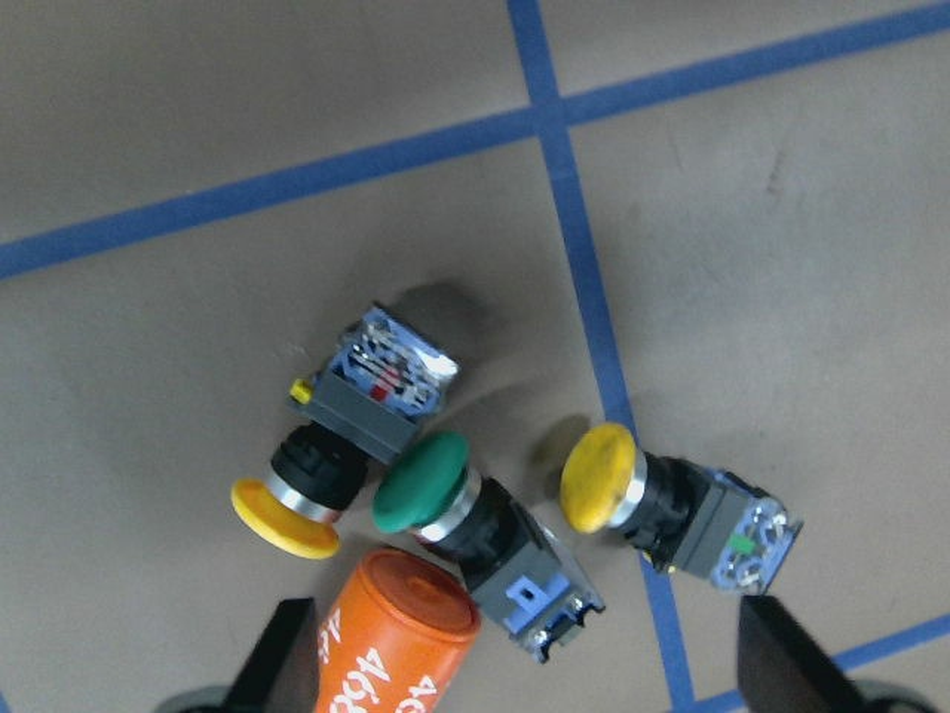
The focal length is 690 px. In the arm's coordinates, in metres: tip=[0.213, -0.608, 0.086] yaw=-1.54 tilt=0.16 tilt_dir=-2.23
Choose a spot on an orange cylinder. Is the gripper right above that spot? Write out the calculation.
Orange cylinder: at (401, 627)
Spot straight below the gripper: (496, 507)
Gap right in the picture ≈ -0.031 m
Gap up in the picture ≈ -0.032 m
Picture right, in the arm's axes = (cos(yaw), sin(yaw)) = (cos(-1.54), sin(-1.54)) = (0.031, -1.000)
Picture up, in the arm's axes = (-sin(yaw), cos(yaw)) = (1.000, 0.031)
Move = gap right × picture right + gap up × picture up = -0.031 × (0.031, -1.000) + (-0.032) × (1.000, 0.031) = (-0.033, 0.030) m
Target = tip + move = (0.213, -0.608) + (-0.033, 0.030) = (0.180, -0.578) m
Length of the move = √((-0.033)² + 0.030²) = 0.045 m
Lined up (within 0.02 m)? 0.045 ≥ 0.02, so no
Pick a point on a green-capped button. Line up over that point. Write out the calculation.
Green-capped button: at (423, 482)
Spot straight below the gripper: (496, 507)
Gap right in the picture ≈ -0.023 m
Gap up in the picture ≈ 0.012 m
Picture right, in the arm's axes = (cos(yaw), sin(yaw)) = (cos(-1.54), sin(-1.54)) = (0.031, -1.000)
Picture up, in the arm's axes = (-sin(yaw), cos(yaw)) = (1.000, 0.031)
Move = gap right × picture right + gap up × picture up = -0.023 × (0.031, -1.000) + 0.012 × (1.000, 0.031) = (0.011, 0.023) m
Target = tip + move = (0.213, -0.608) + (0.011, 0.023) = (0.224, -0.585) m
Length of the move = √(0.011² + 0.023²) = 0.025 m
Lined up before moving (within 0.02 m)? 0.025 ≥ 0.02, so no
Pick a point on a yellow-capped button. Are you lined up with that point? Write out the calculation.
Yellow-capped button: at (601, 461)
Spot straight below the gripper: (496, 507)
Gap right in the picture ≈ 0.035 m
Gap up in the picture ≈ 0.011 m
Picture right, in the arm's axes = (cos(yaw), sin(yaw)) = (cos(-1.54), sin(-1.54)) = (0.031, -1.000)
Picture up, in the arm's axes = (-sin(yaw), cos(yaw)) = (1.000, 0.031)
Move = gap right × picture right + gap up × picture up = 0.035 × (0.031, -1.000) + 0.011 × (1.000, 0.031) = (0.012, -0.035) m
Target = tip + move = (0.213, -0.608) + (0.012, -0.035) = (0.225, -0.643) m
Length of the move = √(0.012² + (-0.035)²) = 0.037 m
Lined up (within 0.02 m)? 0.037 ≥ 0.02, so no
